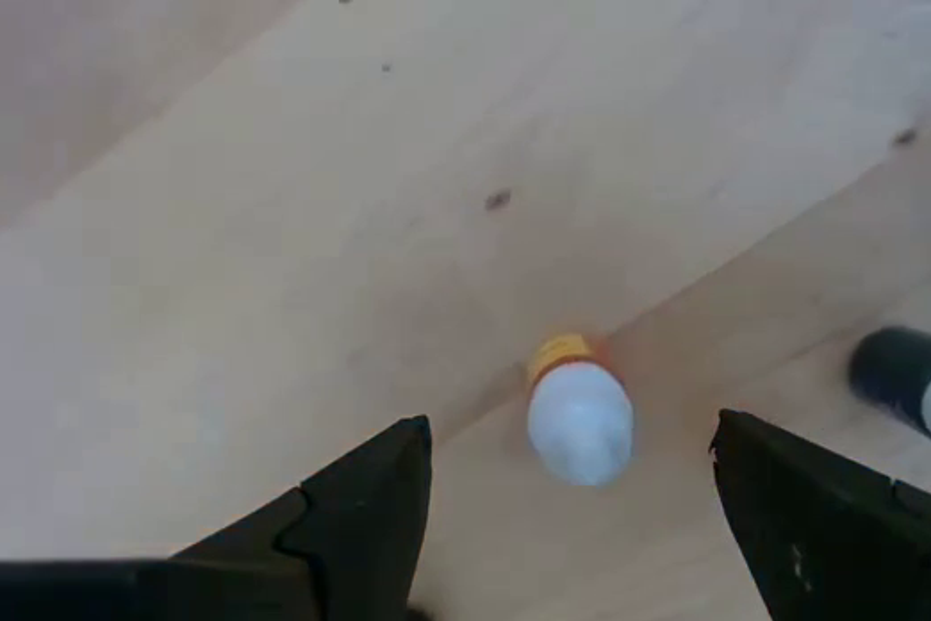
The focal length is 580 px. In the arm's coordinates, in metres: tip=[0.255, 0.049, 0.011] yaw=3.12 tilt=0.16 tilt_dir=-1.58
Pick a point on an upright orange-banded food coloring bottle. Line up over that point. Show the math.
Upright orange-banded food coloring bottle: at (575, 414)
Spot straight below the gripper: (568, 427)
Error right in the picture ≈ -0.001 m
Error up in the picture ≈ 0.011 m
Picture right, in the arm's axes = (cos(yaw), sin(yaw)) = (cos(3.12), sin(3.12)) = (-1.000, 0.022)
Picture up, in the arm's axes = (-sin(yaw), cos(yaw)) = (-0.022, -1.000)
Move = error right * picture right + error up * picture up = -0.001 * (-1.000, 0.022) + 0.011 * (-0.022, -1.000) = (0.001, -0.011) m
New position = tip + move = (0.255, 0.049) + (0.001, -0.011) = (0.256, 0.038) m
Distance to move = sqrt(0.001^2 + (-0.011)^2) = 0.011 m
Already lined up (within 0.02 m)? 0.011 < 0.02, so yes
